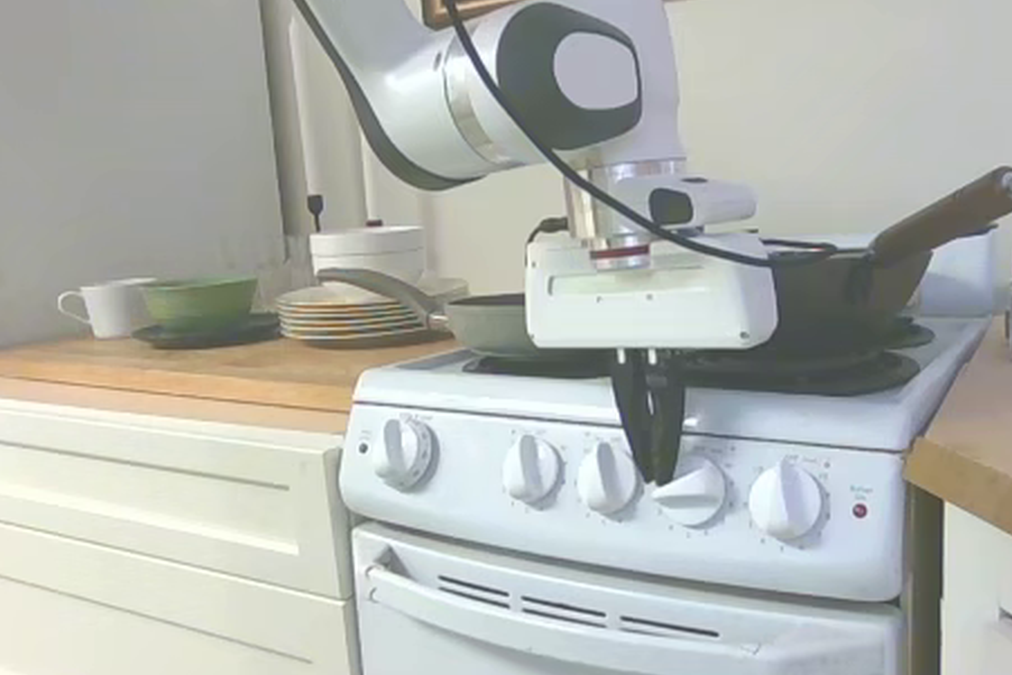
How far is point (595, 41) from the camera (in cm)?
51.9
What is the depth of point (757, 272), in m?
0.563
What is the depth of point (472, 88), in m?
0.507
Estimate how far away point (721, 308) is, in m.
0.563
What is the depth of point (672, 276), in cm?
58.7
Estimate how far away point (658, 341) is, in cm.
59.9
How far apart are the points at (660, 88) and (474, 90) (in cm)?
13.4
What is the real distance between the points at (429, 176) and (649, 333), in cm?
17.8
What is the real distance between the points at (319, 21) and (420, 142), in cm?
9.3
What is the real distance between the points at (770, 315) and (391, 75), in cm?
28.2
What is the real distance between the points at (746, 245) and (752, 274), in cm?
1.9
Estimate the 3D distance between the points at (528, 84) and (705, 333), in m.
0.192
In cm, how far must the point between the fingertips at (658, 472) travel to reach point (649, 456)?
1.5
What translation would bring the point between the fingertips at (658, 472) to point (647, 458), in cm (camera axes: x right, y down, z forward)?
-0.8, -1.1, -0.7
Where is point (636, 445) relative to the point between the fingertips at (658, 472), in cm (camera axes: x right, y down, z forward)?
-1.6, -2.0, -0.4
